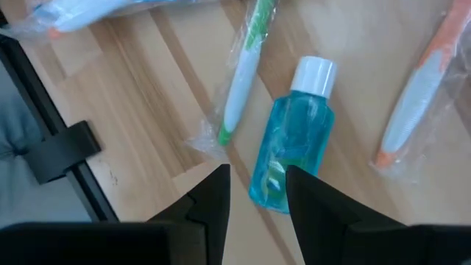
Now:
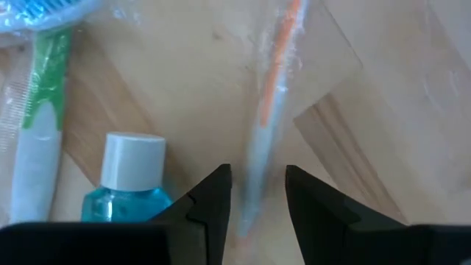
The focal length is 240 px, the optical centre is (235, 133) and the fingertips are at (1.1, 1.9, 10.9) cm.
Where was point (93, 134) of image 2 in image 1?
[278, 61]
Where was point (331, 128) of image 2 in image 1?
out of view
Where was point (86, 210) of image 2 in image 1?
[275, 108]
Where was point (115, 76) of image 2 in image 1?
[300, 23]
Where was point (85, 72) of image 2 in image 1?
[280, 17]
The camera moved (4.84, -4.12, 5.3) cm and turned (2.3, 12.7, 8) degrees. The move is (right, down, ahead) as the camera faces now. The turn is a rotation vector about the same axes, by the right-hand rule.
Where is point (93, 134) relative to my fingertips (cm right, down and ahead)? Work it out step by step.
Same point in image 1: (278, 61)
Lens distortion: small
Corrected for the turn = (278, 61) rotated by (-2.3, -12.7, -8) degrees = (215, 71)
Disparity in x = 215 - 93 = 122 px
Pixels from centre = 215 - 235 = -20 px
Depth = (focal length * move right - pixels from centre * move ahead) / disparity = (240 * 4.84 - (-20) * 5.3) / 122 = (1161.6 - (-106)) / 122 = 1267.6 / 122 = 10.4 cm
Right of the camera = (x - centre x) * depth / focal length = (93 - 235) * 10.4 / 240 = -6.2 cm
Down from the camera = (y - centre y) * depth / focal length = (134 - 133) * 10.4 / 240 = 0.0 cm
From the fingertips = (right, down, depth) - fingertips = (-6.2, 0.0, 10.4) - (1.1, 1.9, 10.9) = (-7.3, -1.9, -0.5) cm
Between the fingers? no
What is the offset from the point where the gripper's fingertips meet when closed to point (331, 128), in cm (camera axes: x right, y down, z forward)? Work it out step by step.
Same point in image 1: out of view, so can't triangulate
Depth: about 11.1 cm
Right of the camera = (x - centre x) * depth / focal length = (331 - 235) * 11.1 / 240 = 4.4 cm
Down from the camera = (y - centre y) * depth / focal length = (128 - 133) * 11.1 / 240 = -0.2 cm
From the fingertips = (right, down, depth) - fingertips = (4.4, -0.2, 11.1) - (1.1, 1.9, 10.9) = (3.3, -2.1, 0.2) cm
Between the fingers? no
